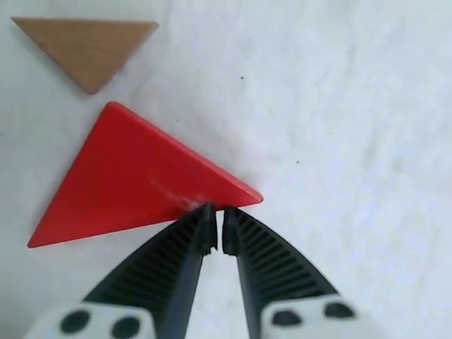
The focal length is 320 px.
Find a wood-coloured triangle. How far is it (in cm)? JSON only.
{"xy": [89, 46], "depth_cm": 12.3}
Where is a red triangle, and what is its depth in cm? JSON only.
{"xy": [127, 183], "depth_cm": 12.7}
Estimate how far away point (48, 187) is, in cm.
13.5
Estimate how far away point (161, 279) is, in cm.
9.2
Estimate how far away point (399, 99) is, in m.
0.133
